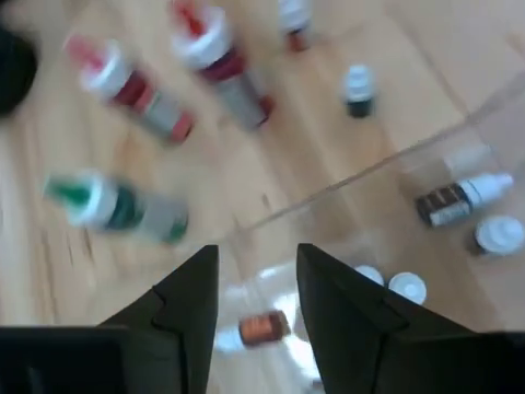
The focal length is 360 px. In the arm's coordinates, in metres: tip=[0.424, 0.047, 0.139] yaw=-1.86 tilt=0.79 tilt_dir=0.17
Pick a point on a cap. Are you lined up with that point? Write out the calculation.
Cap: at (501, 231)
Going straight down, the gripper lands at: (332, 295)
Gap right in the image ≈ 0.089 m
Gap up in the image ≈ 0.024 m
Image right, in the arm's axes = (cos(yaw), sin(yaw)) = (cos(-1.86), sin(-1.86)) = (-0.285, -0.958)
Image up, in the arm's axes = (-sin(yaw), cos(yaw)) = (0.958, -0.285)
Move = gap right × image right + gap up × image up = 0.089 × (-0.285, -0.958) + 0.024 × (0.958, -0.285) = (-0.002, -0.092) m
Goal = tip + move = (0.424, 0.047) + (-0.002, -0.092) = (0.422, -0.045) m
Distance to move = √((-0.002)² + (-0.092)²) = 0.092 m
Lined up (within 0.02 m)? 0.092 ≥ 0.02, so no
